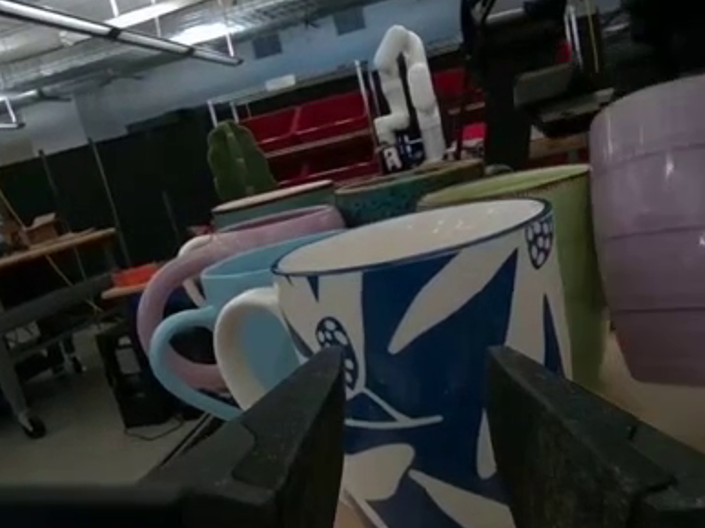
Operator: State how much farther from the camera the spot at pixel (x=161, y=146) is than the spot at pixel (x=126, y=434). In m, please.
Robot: around 1.52 meters
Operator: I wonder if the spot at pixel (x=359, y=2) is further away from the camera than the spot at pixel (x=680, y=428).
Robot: yes
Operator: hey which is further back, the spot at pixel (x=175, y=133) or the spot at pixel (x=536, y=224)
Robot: the spot at pixel (x=175, y=133)
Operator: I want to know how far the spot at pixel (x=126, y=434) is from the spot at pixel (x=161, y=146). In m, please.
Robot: around 2.34 meters
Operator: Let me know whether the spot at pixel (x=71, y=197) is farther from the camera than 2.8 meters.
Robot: yes
